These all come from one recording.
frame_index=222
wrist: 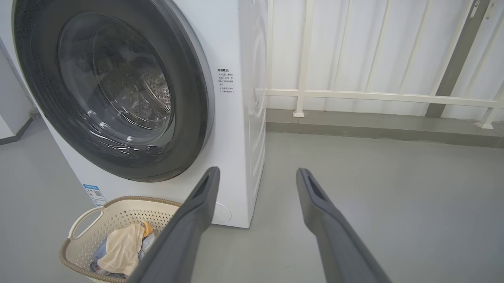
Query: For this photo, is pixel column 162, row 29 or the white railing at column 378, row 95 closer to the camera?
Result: pixel column 162, row 29
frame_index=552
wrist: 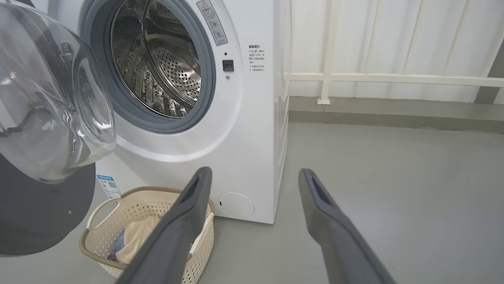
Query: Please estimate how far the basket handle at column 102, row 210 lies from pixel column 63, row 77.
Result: about 0.372 m
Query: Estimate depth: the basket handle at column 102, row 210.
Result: about 0.541 m
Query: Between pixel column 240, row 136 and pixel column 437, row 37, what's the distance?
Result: about 1.158 m
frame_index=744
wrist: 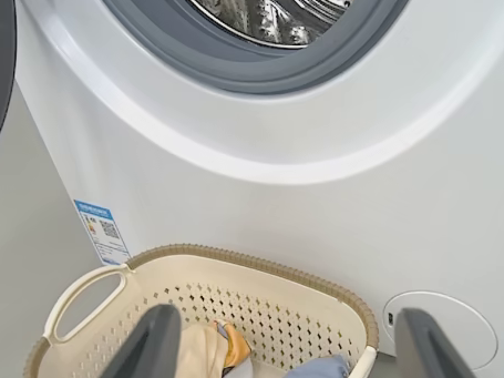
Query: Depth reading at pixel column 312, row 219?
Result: about 0.493 m
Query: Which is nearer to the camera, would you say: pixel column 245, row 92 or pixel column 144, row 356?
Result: pixel column 144, row 356
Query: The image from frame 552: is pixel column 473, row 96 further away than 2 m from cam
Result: no
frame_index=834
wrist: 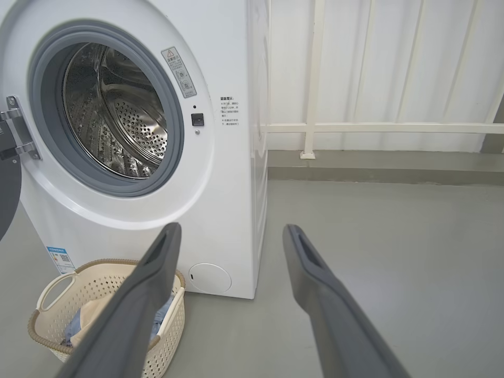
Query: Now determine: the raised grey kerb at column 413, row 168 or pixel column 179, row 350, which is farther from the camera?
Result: the raised grey kerb at column 413, row 168
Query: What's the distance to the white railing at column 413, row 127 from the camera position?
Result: about 1.203 m
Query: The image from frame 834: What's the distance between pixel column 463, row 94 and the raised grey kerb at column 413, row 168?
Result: about 0.363 m
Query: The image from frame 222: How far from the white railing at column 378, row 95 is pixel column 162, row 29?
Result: about 1.201 m
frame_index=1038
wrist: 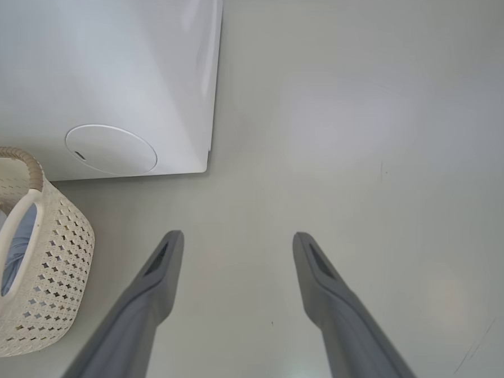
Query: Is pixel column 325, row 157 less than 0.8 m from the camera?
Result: yes
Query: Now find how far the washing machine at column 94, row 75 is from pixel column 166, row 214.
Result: about 0.195 m
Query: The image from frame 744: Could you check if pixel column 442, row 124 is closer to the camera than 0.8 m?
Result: yes
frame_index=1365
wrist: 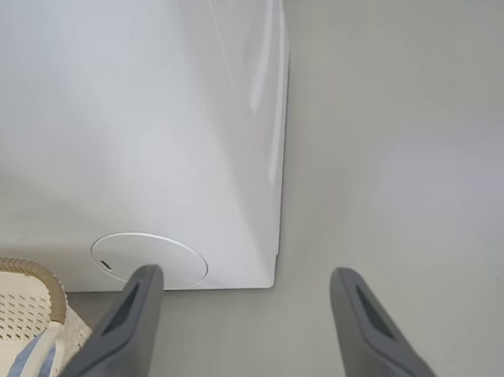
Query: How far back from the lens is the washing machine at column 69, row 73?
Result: about 0.219 m
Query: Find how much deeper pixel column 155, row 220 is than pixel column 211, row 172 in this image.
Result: about 0.049 m
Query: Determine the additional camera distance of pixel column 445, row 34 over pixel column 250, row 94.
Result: about 0.299 m
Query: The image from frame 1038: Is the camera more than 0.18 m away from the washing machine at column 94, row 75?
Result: yes
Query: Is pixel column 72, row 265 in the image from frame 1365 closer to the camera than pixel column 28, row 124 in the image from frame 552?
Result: no
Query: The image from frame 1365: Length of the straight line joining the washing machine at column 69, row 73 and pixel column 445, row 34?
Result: about 0.583 m
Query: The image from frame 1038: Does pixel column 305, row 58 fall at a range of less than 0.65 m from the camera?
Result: yes
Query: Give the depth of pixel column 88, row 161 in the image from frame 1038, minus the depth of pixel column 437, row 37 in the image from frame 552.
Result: -0.675 m
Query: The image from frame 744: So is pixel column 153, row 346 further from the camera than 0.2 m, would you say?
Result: no
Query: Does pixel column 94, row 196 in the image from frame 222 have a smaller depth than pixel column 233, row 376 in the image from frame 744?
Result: no
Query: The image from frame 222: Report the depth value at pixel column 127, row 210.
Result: about 0.582 m
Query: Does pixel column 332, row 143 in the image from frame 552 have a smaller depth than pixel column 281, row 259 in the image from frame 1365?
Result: no
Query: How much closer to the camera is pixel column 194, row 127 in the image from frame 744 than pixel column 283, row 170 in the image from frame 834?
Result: 0.719 m
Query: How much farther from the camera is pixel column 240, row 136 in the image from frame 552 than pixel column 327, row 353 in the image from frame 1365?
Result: 0.117 m
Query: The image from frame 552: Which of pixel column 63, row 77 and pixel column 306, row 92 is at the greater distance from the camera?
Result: pixel column 306, row 92
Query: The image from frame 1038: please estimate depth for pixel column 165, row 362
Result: about 0.286 m
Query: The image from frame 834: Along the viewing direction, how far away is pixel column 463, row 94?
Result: about 1.147 m
